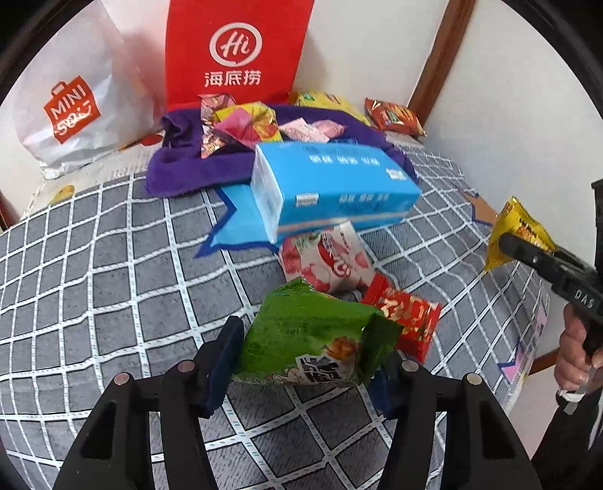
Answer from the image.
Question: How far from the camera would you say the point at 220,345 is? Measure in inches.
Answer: 3.4 inches

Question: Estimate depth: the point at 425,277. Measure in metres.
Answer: 0.211 metres

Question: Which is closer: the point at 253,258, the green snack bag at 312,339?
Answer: The green snack bag at 312,339

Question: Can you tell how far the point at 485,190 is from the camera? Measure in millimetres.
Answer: 457 millimetres

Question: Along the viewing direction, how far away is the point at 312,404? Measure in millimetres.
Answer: 126 millimetres

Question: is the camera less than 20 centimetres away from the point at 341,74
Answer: No

